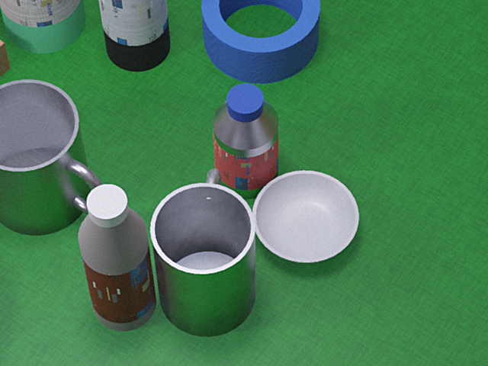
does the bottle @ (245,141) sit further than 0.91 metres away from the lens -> Yep
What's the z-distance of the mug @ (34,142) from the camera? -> Maybe 1.35 metres.
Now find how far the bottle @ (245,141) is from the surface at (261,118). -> Close to 0.02 metres.
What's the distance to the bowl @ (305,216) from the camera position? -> Roughly 1.32 metres.
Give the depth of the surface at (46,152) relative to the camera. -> About 1.36 metres from the camera.
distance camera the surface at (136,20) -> About 1.34 metres.
